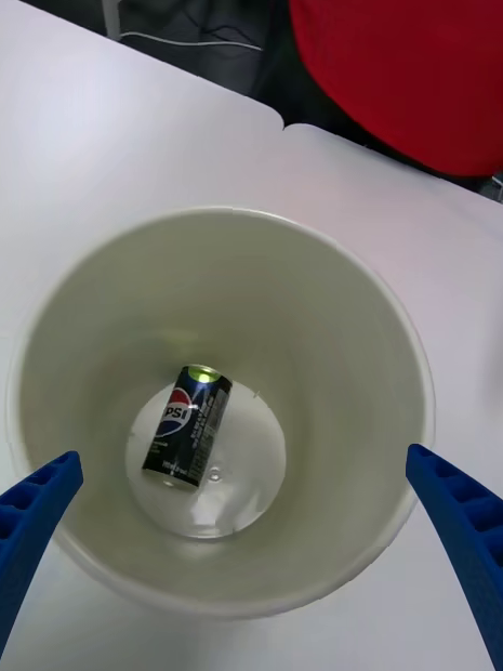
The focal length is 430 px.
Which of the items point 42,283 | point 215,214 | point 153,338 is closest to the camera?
point 215,214

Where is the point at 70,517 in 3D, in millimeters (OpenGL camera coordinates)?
(-79, -80, -184)

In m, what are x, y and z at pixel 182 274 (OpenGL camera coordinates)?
(-0.046, 0.041, -0.283)

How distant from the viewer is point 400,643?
369mm

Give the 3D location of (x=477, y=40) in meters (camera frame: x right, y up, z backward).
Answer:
(0.242, 0.315, -0.457)

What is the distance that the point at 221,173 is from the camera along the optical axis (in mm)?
569

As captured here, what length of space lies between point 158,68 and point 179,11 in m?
1.509

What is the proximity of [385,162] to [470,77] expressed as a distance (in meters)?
0.149

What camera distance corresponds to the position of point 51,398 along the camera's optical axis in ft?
0.721

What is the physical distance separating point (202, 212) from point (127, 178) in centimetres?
35.2

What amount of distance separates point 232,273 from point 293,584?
189 mm

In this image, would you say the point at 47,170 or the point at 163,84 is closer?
the point at 47,170

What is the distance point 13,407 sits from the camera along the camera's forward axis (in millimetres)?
184

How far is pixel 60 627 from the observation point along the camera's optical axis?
340 mm

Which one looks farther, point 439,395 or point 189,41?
point 189,41

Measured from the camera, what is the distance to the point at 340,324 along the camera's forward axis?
0.280 meters

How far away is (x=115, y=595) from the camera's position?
0.354 m

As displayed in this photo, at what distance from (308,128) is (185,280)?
1.479 ft

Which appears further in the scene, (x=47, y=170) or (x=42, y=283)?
(x=47, y=170)

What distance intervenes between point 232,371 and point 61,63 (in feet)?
1.774

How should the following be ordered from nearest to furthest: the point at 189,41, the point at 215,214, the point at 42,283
the point at 215,214 < the point at 42,283 < the point at 189,41

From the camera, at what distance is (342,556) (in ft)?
0.645

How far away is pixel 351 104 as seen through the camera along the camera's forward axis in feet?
1.892
